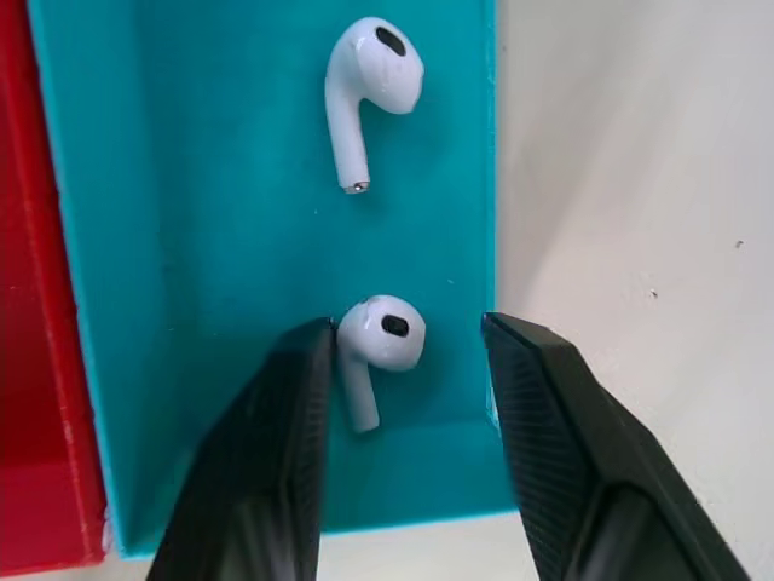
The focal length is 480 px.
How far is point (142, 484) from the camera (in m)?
0.090
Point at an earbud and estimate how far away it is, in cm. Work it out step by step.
Location: (375, 65)
Edge pixels: (332, 150), (399, 30)
Size in pixels = √((399 − 332)² + (150 − 30)²) = 137 px
Actual size ≈ 2.9 cm
Depth = focal length × actual size / size in pixels = 480 × 2.9 / 137 = 10.2 cm
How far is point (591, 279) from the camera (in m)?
0.139
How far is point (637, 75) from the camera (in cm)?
13.1
